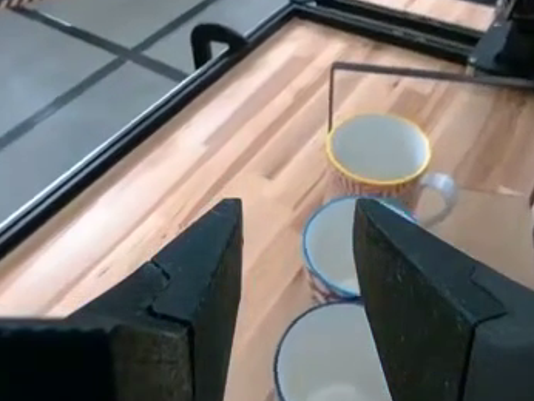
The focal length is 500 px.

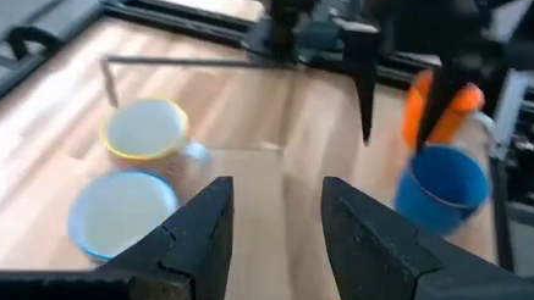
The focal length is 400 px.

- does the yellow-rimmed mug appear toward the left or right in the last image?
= left
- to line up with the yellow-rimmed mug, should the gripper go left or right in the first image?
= right
